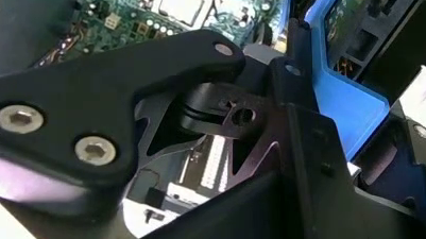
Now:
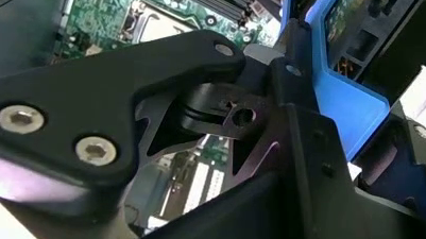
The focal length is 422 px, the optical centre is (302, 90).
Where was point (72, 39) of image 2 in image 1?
[92, 7]
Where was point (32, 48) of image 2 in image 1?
[53, 13]
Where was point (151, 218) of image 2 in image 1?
[171, 184]
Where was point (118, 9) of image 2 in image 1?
out of view
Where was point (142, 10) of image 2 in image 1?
out of view
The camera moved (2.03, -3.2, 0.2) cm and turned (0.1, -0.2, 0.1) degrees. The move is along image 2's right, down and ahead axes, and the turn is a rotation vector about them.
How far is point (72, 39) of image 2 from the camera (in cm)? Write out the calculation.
In image 1: (92, 7)
Lens distortion: small
Corrected for the turn = (92, 7) rotated by (-0.1, 0.2, -0.1) degrees = (94, 8)
Shift in y = 8 - 39 = -31 px
Pixels from centre = 8 - 90 = -82 px
Depth = (focal length × move down - pixels from centre × move ahead) / shift = (422 × (-3.2) - (-82) × 0.2) / (-31) = (-1350.4 - (-16.4)) / (-31) = -1334 / (-31) = 43.0 cm
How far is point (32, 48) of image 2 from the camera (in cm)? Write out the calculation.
In image 1: (53, 13)
Lens distortion: small
Corrected for the turn = (53, 13) rotated by (-0.1, 0.2, -0.1) degrees = (55, 14)
Shift in y = 14 - 48 = -34 px
Pixels from centre = 14 - 90 = -76 px
Depth = (focal length × move down - pixels from centre × move ahead) / shift = (422 × (-3.2) - (-76) × 0.2) / (-34) = (-1350.4 - (-15.2)) / (-34) = -1335.2 / (-34) = 39.3 cm
